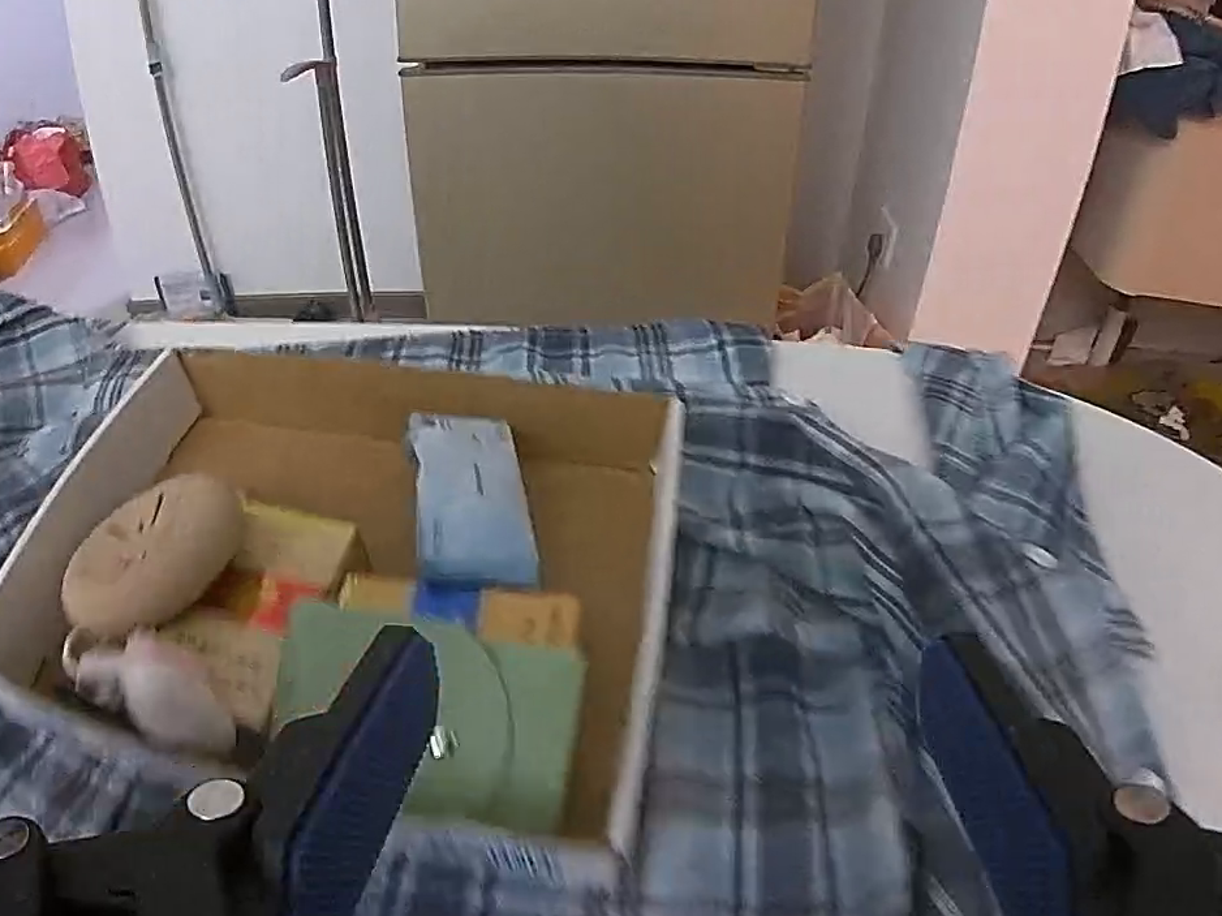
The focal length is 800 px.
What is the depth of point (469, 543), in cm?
26.8
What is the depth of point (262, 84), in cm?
135.2
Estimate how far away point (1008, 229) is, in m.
1.16
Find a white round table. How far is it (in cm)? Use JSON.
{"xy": [1196, 550], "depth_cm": 33.0}
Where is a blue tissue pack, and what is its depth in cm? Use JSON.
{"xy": [473, 498], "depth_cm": 28.0}
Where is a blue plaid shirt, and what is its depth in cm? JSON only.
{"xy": [805, 602], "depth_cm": 29.0}
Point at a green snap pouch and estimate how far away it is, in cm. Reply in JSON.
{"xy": [519, 706], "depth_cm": 22.6}
